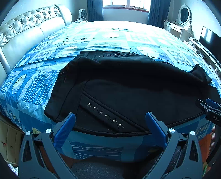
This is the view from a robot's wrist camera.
Straight-line distance, the point at [109, 138] to the bed located at [41, 82]: 30.4 cm.
From the lens, the bed located at [41, 82] is about 24.5 cm away.
Seen from the camera, the point at [73, 143] lies at a depth of 14.6 cm.
Checking the point at [168, 94] against the point at [136, 20], the farther from the camera turns out to be the point at [136, 20].
The z-distance from the camera to the point at [70, 69] is 24.5 cm.
Measured from the camera, the point at [109, 138] is 15.3 cm away.
Of the pair the point at [125, 101] and the point at [133, 82], the one farther out is the point at [133, 82].
